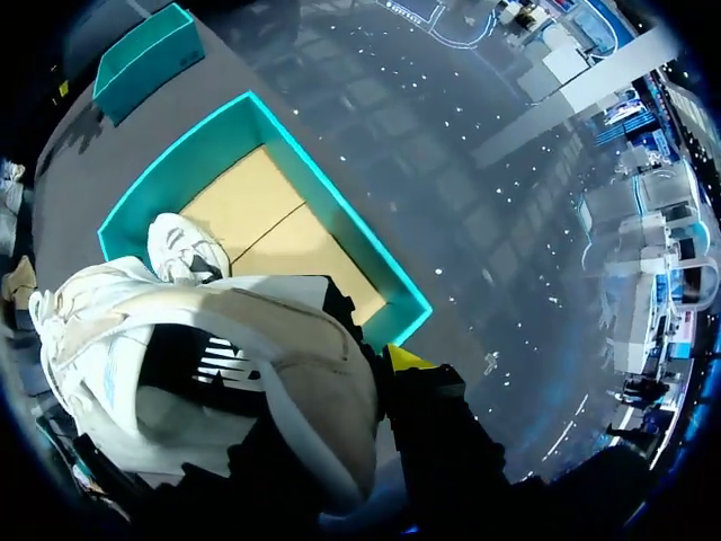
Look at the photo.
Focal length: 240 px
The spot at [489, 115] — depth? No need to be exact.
20 in
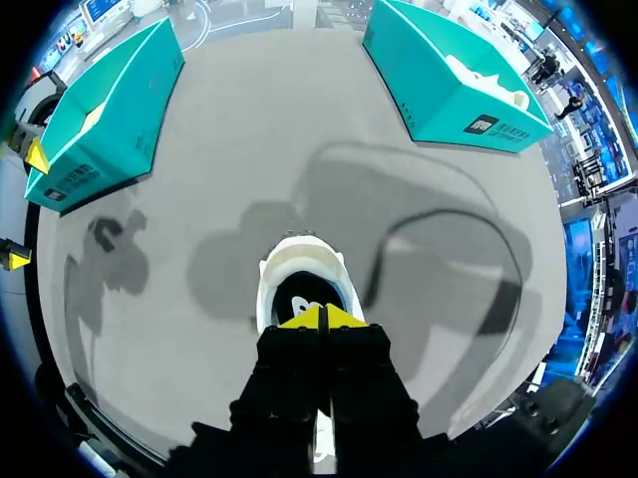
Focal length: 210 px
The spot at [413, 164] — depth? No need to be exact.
11 in
